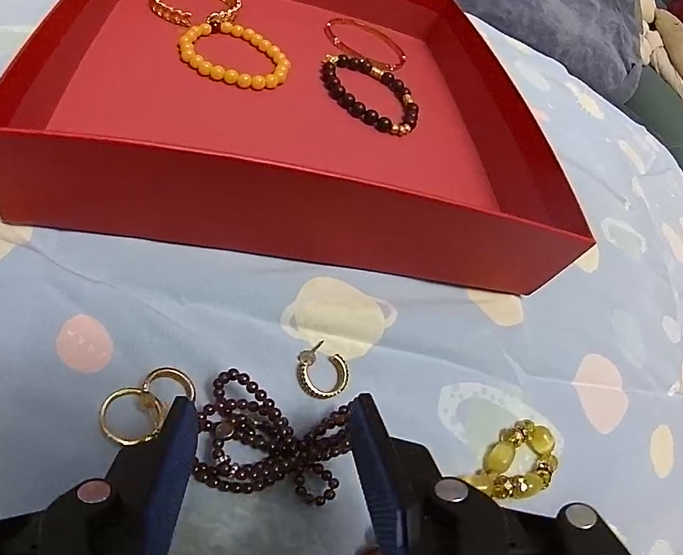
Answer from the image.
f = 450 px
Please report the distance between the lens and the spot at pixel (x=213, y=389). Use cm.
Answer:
~13.5 centimeters
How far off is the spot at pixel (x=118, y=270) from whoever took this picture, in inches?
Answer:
~5.5 inches
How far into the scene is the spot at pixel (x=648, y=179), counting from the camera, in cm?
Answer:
~41.6 centimeters
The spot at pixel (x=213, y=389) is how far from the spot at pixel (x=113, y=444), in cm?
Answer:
~3.7 centimeters
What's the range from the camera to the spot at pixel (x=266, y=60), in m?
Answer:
~0.235 meters
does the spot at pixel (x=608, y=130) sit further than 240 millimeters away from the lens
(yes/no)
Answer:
yes
